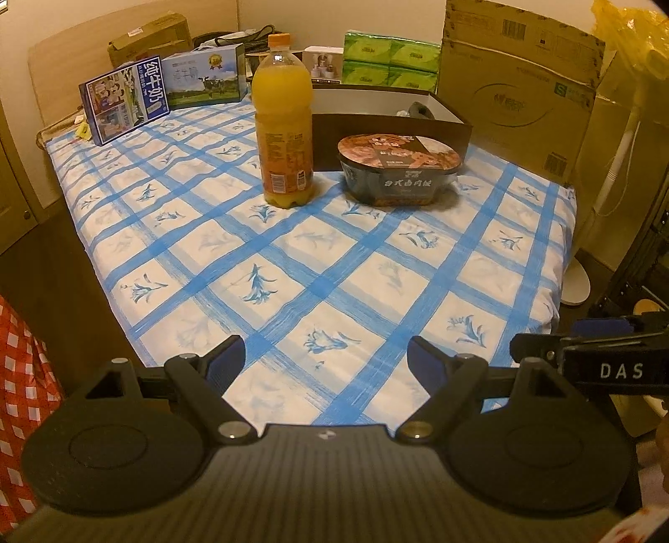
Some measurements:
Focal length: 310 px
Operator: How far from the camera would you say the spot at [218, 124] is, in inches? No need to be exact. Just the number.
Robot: 30
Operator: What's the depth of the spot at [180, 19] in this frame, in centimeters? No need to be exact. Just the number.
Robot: 111
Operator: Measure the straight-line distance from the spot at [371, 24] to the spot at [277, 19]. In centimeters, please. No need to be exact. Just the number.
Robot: 63
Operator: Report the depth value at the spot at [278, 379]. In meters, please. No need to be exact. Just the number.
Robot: 0.30
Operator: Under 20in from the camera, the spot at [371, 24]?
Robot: no
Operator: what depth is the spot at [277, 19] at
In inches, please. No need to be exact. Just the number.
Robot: 54
